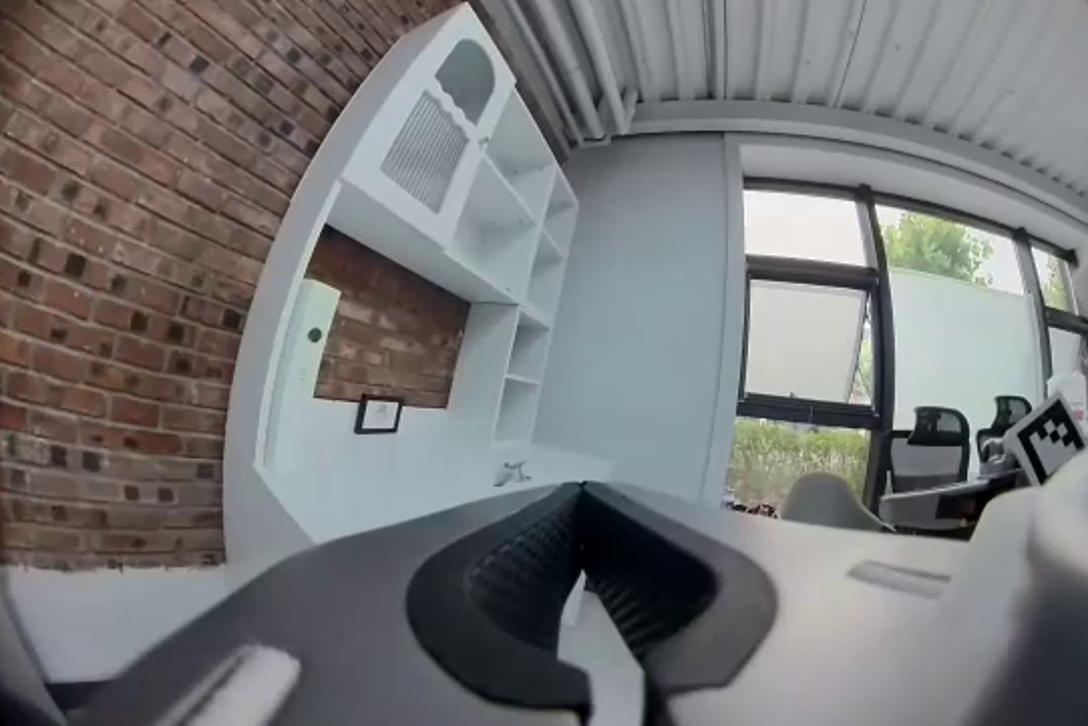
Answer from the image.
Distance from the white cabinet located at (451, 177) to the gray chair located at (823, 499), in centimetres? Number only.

187.5

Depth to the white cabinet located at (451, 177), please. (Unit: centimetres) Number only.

66.7

